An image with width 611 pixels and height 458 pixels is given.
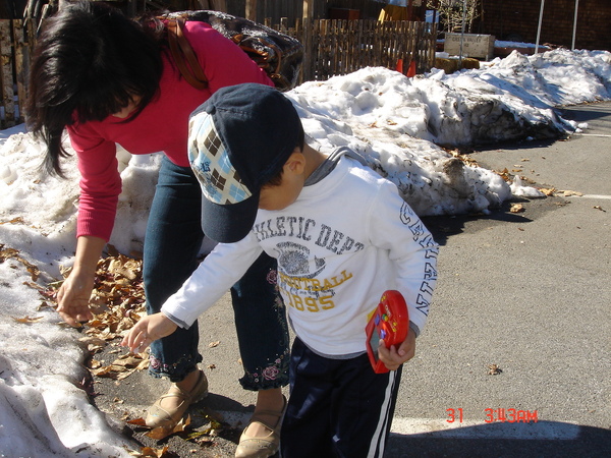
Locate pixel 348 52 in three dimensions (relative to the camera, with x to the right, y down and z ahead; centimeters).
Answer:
(85, -348, 1294)

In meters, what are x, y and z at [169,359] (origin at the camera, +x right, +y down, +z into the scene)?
(-0.59, 0.57, 2.85)

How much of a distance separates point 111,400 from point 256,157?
1.94 m

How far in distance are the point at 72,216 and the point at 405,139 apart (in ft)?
12.2

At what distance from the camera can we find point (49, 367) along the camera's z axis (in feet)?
10.6

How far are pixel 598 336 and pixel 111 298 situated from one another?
2.98 metres

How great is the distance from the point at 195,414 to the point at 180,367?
299 millimetres

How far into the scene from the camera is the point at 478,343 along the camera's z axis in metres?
3.65

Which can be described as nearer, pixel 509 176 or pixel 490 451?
pixel 490 451

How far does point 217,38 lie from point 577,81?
48.5 ft

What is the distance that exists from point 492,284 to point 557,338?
2.66ft

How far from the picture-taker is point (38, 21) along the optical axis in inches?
339

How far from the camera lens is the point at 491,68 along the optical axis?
14.5 meters

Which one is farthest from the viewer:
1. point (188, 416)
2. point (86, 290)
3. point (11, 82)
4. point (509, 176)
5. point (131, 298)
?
point (11, 82)

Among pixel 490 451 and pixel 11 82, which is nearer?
pixel 490 451

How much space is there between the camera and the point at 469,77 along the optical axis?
11.9 meters

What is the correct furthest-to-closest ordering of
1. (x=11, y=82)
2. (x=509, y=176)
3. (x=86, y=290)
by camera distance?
1. (x=11, y=82)
2. (x=509, y=176)
3. (x=86, y=290)

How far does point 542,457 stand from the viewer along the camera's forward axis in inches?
106

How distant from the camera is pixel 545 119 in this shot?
31.8 feet

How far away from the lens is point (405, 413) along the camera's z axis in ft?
9.93

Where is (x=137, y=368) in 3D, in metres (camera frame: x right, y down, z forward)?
(-0.89, 0.75, 3.50)

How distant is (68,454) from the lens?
2270 millimetres
